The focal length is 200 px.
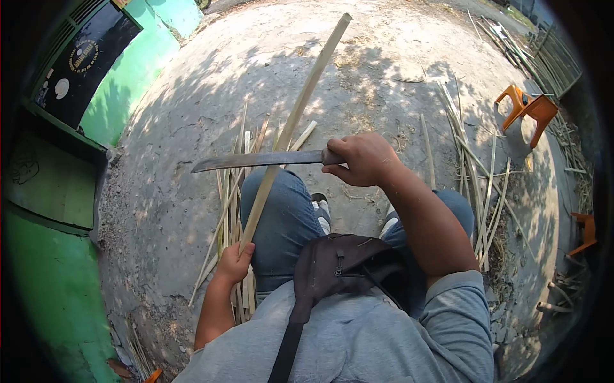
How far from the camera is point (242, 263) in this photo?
1.273 ft

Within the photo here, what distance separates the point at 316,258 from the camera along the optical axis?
0.336 m

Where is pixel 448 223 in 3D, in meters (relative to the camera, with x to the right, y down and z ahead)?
(0.230, 0.046, 0.260)

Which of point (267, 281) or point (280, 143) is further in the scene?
point (267, 281)

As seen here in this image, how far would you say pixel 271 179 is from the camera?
15.41 inches

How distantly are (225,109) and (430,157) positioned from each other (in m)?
1.120

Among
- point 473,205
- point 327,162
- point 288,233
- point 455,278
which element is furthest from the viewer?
point 473,205

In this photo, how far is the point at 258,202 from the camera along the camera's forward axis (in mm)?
392

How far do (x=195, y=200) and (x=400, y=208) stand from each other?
0.899 metres

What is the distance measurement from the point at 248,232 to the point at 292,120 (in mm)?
247

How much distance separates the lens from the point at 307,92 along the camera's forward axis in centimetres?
35.8

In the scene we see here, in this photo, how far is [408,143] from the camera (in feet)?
2.630

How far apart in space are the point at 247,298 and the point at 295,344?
2.025ft

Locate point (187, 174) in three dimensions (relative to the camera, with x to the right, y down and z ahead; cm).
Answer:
(-64.2, -10.9, 90.1)

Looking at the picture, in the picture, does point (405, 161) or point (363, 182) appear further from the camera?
point (405, 161)

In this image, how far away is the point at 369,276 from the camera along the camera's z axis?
304mm

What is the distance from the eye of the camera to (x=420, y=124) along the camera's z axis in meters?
0.813

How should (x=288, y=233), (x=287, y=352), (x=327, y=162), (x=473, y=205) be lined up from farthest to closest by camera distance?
(x=473, y=205) → (x=288, y=233) → (x=327, y=162) → (x=287, y=352)

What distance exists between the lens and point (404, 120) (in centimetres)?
83.2

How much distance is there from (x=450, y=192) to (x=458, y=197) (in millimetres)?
22

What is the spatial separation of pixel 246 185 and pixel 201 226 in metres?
0.563

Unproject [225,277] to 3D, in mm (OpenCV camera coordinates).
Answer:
(-175, 174, 361)

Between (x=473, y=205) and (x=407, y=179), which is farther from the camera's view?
(x=473, y=205)
